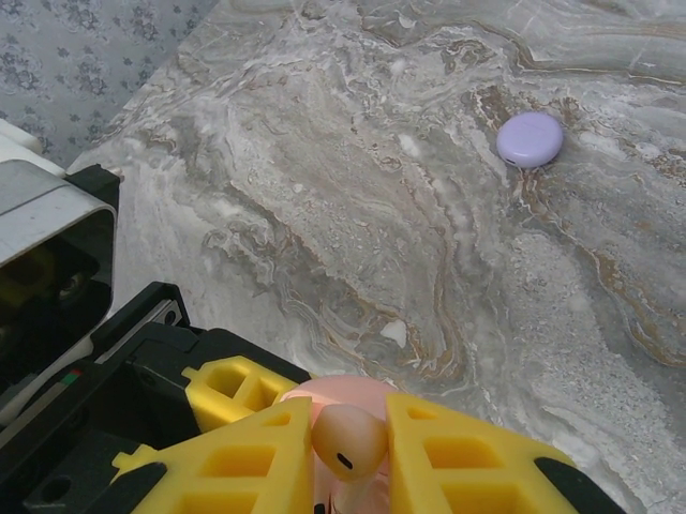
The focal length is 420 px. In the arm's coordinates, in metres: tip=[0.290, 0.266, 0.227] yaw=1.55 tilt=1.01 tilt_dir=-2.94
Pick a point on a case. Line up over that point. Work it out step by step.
Case: pixel (345, 390)
Going straight down, the gripper lands at: (349, 415)
Offset right in the image ≈ -0.005 m
Offset up in the image ≈ 0.009 m
Image right, in the arm's axes = (cos(yaw), sin(yaw)) = (cos(1.55), sin(1.55)) = (0.021, 1.000)
Image up, in the arm's axes = (-sin(yaw), cos(yaw)) = (-1.000, 0.021)
Move = offset right × image right + offset up × image up = -0.005 × (0.021, 1.000) + 0.009 × (-1.000, 0.021) = (-0.009, -0.005) m
Target = tip + move = (0.290, 0.266) + (-0.009, -0.005) = (0.281, 0.261) m
Length of the move = √((-0.009)² + (-0.005)²) = 0.010 m
Already lined up (within 0.02 m)? 0.010 < 0.02, so yes
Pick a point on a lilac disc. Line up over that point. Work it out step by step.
Lilac disc: pixel (530, 139)
Going straight down, the gripper lands at: (349, 415)
Offset right in the image ≈ 0.093 m
Offset up in the image ≈ 0.229 m
Image right, in the arm's axes = (cos(yaw), sin(yaw)) = (cos(1.55), sin(1.55)) = (0.021, 1.000)
Image up, in the arm's axes = (-sin(yaw), cos(yaw)) = (-1.000, 0.021)
Move = offset right × image right + offset up × image up = 0.093 × (0.021, 1.000) + 0.229 × (-1.000, 0.021) = (-0.227, 0.098) m
Target = tip + move = (0.290, 0.266) + (-0.227, 0.098) = (0.063, 0.364) m
Length of the move = √((-0.227)² + 0.098²) = 0.247 m
Already lined up (within 0.02 m)? 0.247 ≥ 0.02, so no
